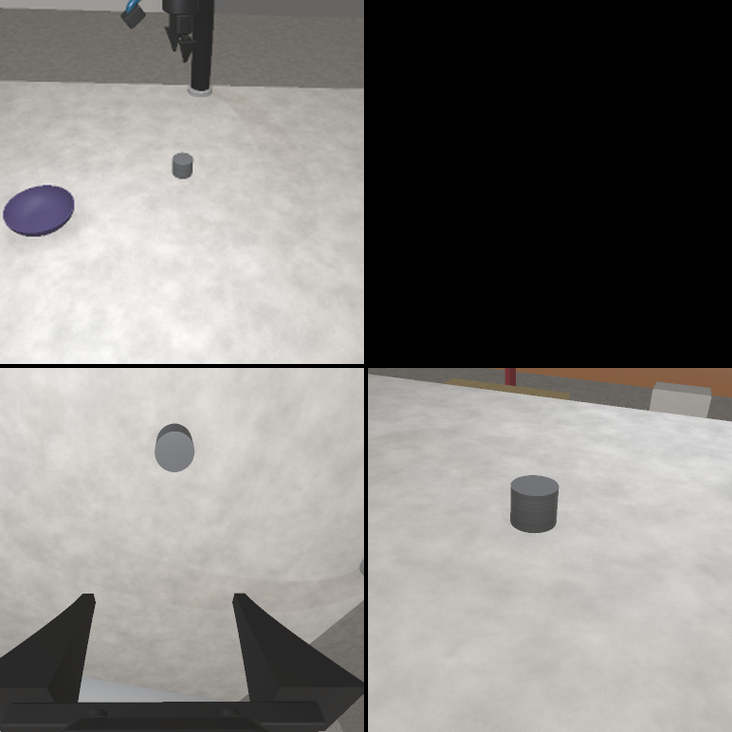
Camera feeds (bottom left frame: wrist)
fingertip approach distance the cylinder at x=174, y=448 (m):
0.279
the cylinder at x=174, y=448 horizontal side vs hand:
right
